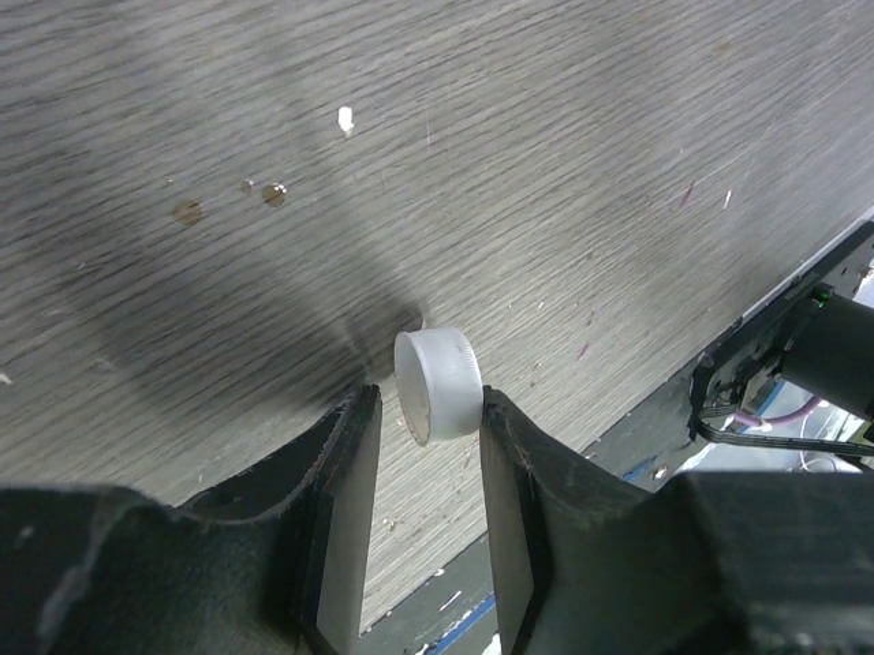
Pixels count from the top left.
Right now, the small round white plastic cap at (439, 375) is 0.02 meters from the gripper tips.
